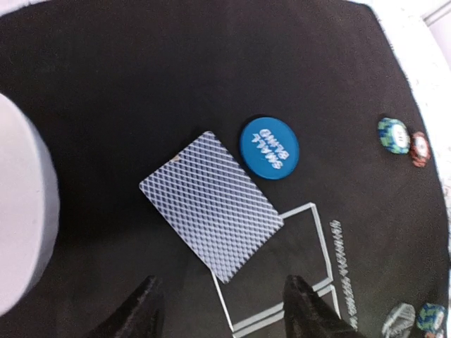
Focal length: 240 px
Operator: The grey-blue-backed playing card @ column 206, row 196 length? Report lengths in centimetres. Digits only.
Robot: 8.5
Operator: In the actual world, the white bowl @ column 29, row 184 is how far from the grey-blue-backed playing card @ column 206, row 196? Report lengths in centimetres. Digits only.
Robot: 10.8
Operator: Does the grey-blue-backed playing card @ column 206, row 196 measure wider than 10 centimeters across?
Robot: nope
